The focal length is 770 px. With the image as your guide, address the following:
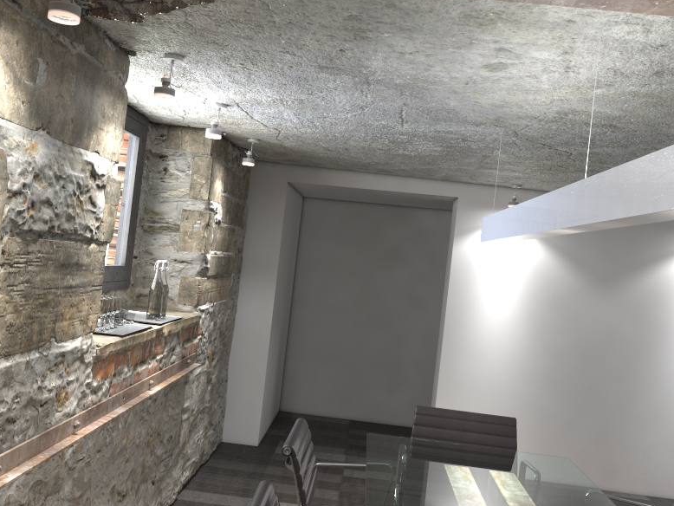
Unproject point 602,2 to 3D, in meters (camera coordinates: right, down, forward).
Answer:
(0.54, -0.51, 1.56)

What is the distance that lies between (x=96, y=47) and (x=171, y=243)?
2.07m

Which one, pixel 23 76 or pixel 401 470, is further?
pixel 401 470

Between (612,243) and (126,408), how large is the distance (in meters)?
3.96

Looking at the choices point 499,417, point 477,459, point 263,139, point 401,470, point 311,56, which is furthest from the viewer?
point 263,139

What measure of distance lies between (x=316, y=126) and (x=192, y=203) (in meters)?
0.97

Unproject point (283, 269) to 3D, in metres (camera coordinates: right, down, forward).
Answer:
(-0.43, 0.13, 6.23)

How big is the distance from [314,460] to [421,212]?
4378 millimetres

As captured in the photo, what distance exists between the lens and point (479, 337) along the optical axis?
18.9ft

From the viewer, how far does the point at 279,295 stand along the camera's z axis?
613 centimetres

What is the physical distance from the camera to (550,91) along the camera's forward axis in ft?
8.88

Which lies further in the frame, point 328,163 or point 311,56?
point 328,163

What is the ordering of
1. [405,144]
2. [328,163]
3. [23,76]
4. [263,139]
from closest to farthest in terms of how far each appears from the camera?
[23,76], [405,144], [263,139], [328,163]

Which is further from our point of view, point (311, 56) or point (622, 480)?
point (622, 480)

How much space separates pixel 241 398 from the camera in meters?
5.82

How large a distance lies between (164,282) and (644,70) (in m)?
2.51

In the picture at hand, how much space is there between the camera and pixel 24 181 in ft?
6.80

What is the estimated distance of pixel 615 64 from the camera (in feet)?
7.51

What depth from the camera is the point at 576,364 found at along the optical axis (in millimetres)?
5714

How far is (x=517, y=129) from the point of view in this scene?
11.4ft

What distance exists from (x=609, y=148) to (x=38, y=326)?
2.69 meters

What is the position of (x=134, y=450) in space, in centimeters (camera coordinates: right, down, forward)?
(-92, 90, 350)

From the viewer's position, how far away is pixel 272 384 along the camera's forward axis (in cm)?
636
